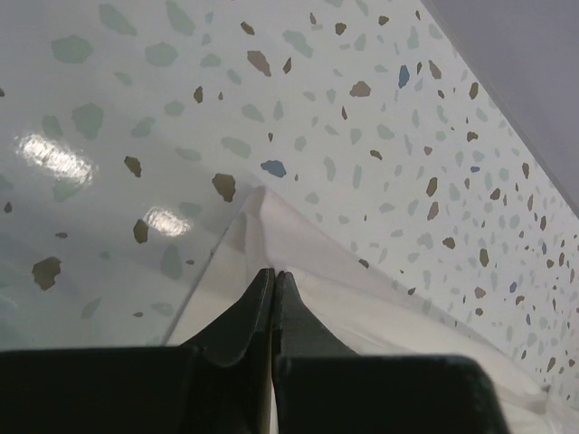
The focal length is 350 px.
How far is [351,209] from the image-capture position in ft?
0.926

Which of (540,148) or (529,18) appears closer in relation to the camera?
(529,18)

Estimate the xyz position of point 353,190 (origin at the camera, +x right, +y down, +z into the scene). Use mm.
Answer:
(46, -24, 283)

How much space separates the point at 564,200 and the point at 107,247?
1.767 feet

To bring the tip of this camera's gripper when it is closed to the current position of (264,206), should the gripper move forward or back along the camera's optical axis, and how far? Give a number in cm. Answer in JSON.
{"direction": "forward", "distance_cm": 9.5}

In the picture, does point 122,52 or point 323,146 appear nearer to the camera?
point 122,52

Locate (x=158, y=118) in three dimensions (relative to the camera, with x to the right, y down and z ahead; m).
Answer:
(-0.081, -0.060, 0.208)

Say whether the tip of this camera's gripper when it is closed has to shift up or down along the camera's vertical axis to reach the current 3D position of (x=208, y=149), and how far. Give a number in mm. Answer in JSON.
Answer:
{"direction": "up", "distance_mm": 69}

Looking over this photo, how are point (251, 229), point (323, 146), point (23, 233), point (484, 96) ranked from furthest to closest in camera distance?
point (484, 96) → point (323, 146) → point (251, 229) → point (23, 233)

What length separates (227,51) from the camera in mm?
228

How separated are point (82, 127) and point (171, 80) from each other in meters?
0.057

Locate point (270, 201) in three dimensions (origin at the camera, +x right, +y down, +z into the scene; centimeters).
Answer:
(-1.7, -1.3, 24.6)

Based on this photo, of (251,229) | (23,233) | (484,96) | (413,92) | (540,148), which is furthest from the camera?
(540,148)

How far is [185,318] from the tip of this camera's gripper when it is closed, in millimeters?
100

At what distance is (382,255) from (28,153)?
0.825 feet

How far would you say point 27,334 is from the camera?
0.178 m

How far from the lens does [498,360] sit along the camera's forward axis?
0.392 m

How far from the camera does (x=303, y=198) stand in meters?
0.259

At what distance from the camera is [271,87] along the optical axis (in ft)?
0.801

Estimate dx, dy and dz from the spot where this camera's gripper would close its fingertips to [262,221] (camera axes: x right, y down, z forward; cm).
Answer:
(-1.4, -2.4, 9.5)

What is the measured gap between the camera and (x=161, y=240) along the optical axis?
0.210 meters

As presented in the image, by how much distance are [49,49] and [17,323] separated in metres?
0.141

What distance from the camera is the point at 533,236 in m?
0.426

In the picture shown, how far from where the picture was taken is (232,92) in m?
0.230

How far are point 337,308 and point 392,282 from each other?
5.8cm

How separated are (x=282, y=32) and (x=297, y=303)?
0.213m

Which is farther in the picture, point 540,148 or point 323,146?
point 540,148
